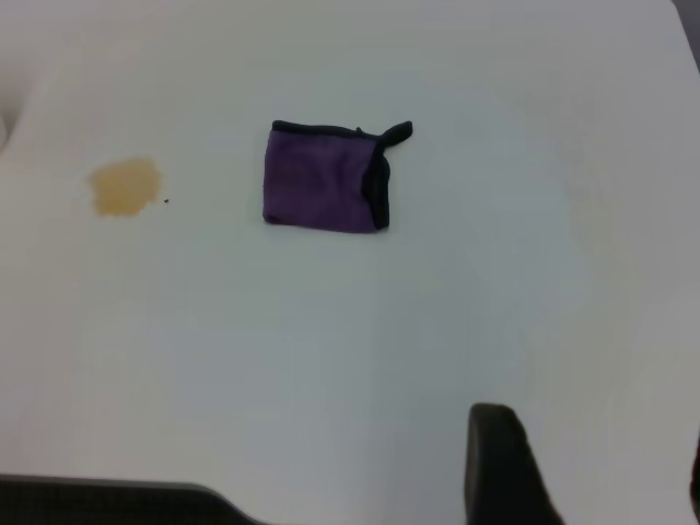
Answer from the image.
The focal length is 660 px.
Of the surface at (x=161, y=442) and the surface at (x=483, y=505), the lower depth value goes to the surface at (x=483, y=505).
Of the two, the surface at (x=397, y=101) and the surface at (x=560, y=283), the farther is the surface at (x=397, y=101).
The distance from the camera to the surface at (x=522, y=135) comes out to sixty-four centimetres.
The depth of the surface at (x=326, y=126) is sixty-four centimetres.
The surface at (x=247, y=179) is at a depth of sixty-one centimetres.
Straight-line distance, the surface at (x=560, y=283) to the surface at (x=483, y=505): fifty centimetres.
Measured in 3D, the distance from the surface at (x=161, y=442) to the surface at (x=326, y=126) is thirty-three centimetres.
